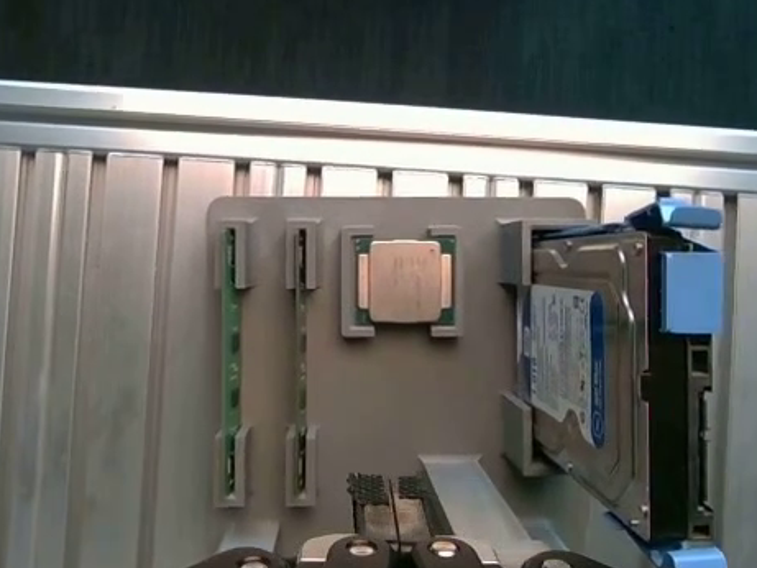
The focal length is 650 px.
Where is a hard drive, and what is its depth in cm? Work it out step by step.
Position in the image: (613, 376)
Edges: (612, 511), (620, 231)
Apparent size = sqrt((620 - 612)^2 + (511 - 231)^2) = 280 px
True size ≈ 10.1 cm
Distance = focal length * true size / apparent size = 650 * 10.1 / 280 = 23.4 cm
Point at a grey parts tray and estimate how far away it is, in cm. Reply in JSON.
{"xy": [389, 393], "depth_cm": 35.2}
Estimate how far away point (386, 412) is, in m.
0.351
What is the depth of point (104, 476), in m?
0.351
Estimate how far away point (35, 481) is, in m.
0.350
